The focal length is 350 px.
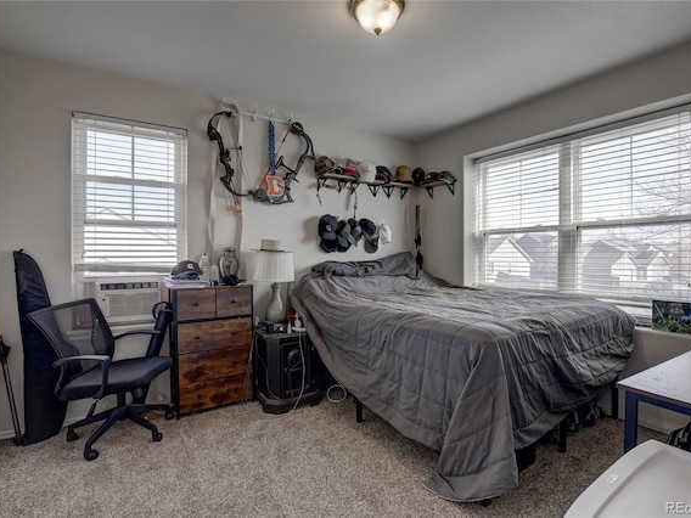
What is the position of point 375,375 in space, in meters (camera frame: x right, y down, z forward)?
(0.19, 0.73, 2.17)

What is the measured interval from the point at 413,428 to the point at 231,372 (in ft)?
4.99

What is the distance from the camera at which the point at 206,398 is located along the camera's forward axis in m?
2.62

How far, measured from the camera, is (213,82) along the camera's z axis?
2.80 m

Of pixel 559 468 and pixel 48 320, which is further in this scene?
pixel 48 320

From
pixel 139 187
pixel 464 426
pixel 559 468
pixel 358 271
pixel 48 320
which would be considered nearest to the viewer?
pixel 464 426

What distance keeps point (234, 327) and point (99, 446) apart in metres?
1.06

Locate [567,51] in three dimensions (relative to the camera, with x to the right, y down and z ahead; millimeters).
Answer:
(1513, -1410, 2310)

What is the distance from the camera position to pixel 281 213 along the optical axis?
3375 mm

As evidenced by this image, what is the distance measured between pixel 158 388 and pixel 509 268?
11.1 ft

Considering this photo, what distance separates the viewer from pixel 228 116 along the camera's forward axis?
3081mm

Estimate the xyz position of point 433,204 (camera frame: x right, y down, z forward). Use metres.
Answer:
(1.06, -0.65, 4.11)

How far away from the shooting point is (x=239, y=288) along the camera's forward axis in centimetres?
278

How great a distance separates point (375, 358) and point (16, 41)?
3.06 metres

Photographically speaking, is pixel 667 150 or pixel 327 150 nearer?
pixel 667 150

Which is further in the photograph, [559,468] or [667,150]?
[667,150]

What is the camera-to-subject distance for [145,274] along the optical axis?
9.14ft

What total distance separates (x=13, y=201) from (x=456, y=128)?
3.88 m

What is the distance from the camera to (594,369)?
2071mm

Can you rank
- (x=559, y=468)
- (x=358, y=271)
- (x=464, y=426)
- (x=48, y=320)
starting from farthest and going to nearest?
(x=358, y=271), (x=48, y=320), (x=559, y=468), (x=464, y=426)

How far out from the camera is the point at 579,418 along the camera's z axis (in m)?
2.24

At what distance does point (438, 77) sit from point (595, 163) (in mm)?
1514

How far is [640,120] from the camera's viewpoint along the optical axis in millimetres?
2556
